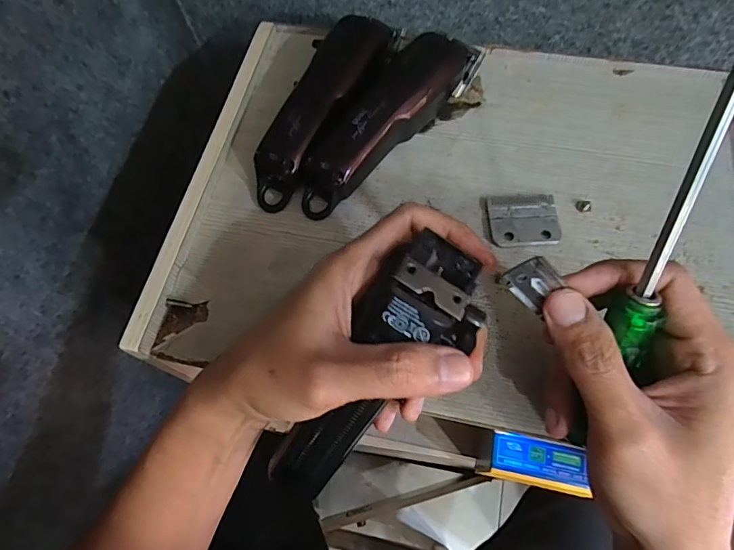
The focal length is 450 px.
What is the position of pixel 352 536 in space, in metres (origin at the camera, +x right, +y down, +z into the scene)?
(-0.029, 0.527, 0.914)

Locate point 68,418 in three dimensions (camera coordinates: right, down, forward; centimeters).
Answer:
(-32.0, 15.4, 48.5)

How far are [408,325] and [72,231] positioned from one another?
39.4 centimetres

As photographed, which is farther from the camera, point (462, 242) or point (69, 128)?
point (69, 128)

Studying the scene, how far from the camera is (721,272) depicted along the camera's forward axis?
29.3cm

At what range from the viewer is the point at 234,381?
221 mm

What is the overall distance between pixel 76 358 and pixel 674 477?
524mm

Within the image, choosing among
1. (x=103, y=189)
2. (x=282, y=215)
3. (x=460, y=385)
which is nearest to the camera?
(x=460, y=385)

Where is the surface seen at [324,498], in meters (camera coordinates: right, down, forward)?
(-0.102, 0.530, 1.073)

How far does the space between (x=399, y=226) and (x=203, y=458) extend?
0.550 feet

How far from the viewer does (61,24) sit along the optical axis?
39.6cm

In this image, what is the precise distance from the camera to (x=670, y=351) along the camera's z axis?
20.1 centimetres

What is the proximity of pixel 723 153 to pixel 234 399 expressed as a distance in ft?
1.233

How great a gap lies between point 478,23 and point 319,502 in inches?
40.58

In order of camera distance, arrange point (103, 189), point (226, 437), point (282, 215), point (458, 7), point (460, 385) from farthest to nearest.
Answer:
1. point (103, 189)
2. point (458, 7)
3. point (282, 215)
4. point (226, 437)
5. point (460, 385)

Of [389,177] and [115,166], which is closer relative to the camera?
[389,177]

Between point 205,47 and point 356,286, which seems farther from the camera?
point 205,47

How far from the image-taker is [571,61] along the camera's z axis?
1.217ft

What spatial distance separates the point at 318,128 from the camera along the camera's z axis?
1.027ft

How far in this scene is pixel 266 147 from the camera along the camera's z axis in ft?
1.021

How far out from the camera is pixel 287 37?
39.9 centimetres

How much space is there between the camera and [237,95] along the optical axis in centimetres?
36.3

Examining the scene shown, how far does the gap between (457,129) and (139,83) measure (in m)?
0.374
